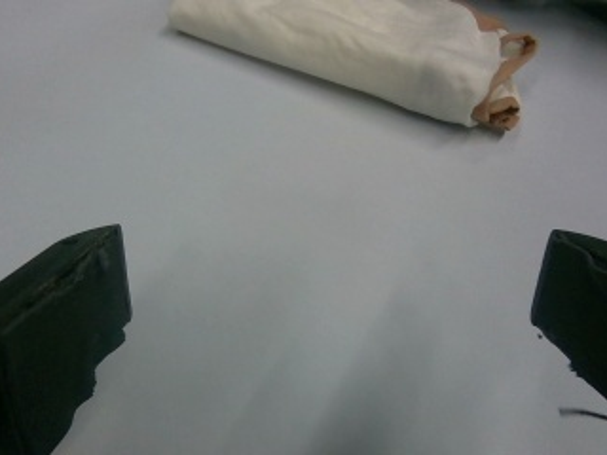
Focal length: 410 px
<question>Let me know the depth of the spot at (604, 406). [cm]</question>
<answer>14.6</answer>
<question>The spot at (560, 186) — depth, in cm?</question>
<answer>21.5</answer>
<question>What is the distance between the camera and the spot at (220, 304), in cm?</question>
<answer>15.8</answer>
